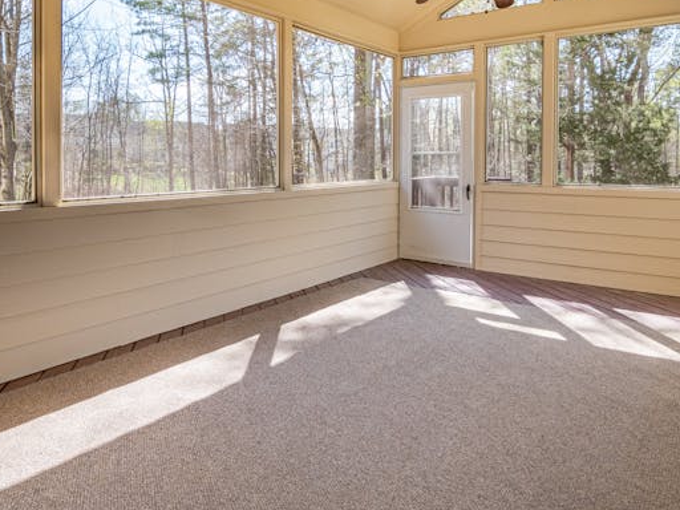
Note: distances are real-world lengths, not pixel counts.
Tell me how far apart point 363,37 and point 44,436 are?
486 cm

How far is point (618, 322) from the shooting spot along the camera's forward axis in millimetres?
4409

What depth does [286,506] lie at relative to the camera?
2.08 meters

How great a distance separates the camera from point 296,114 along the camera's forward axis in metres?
5.36

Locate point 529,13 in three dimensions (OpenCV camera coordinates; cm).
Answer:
(189, -240, 574)

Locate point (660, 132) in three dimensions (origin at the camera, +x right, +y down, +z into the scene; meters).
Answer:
(2.86, -1.10, 5.13)

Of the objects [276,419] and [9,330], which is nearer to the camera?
[276,419]

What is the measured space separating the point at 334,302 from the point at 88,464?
2887 millimetres

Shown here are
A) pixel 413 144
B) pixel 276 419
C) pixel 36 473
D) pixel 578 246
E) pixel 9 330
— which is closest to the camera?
pixel 36 473

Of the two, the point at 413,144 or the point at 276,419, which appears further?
the point at 413,144

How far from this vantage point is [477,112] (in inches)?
244

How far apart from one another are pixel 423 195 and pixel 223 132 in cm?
288

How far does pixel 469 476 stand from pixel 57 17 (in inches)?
131

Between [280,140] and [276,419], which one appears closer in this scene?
[276,419]

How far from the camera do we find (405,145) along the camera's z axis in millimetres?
6794

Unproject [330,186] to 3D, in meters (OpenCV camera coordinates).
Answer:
(-0.10, -0.68, 5.80)

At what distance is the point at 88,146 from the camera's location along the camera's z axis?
3.71 m

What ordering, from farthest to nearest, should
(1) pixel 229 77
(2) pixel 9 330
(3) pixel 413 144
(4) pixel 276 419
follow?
1. (3) pixel 413 144
2. (1) pixel 229 77
3. (2) pixel 9 330
4. (4) pixel 276 419

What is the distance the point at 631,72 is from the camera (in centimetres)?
525

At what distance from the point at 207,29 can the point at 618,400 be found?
12.2ft

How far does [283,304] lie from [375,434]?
251 cm

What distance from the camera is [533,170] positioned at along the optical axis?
590cm

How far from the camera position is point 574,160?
564 cm
